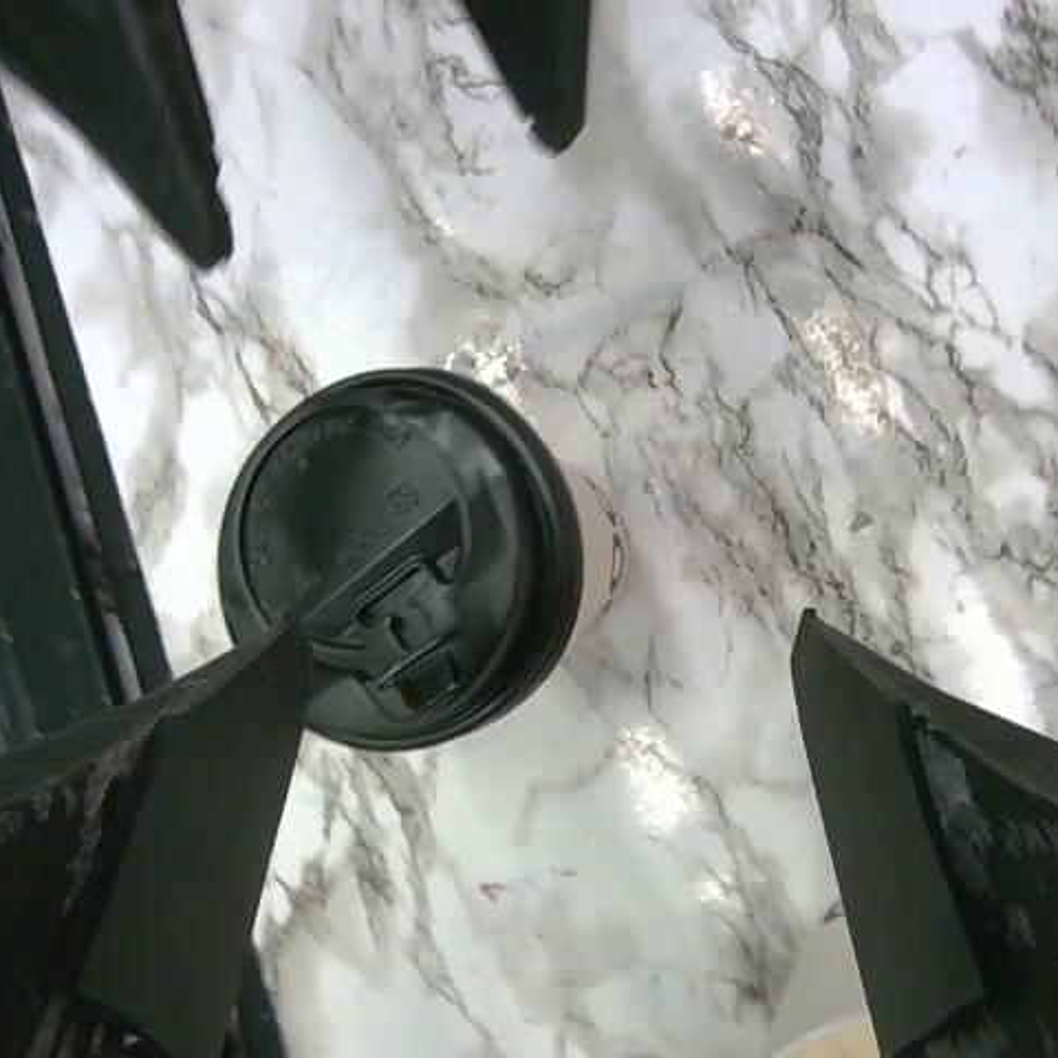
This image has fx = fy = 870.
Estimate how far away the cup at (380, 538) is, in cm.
19.9
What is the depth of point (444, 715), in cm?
18.5
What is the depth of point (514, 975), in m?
0.31
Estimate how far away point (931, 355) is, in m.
0.27
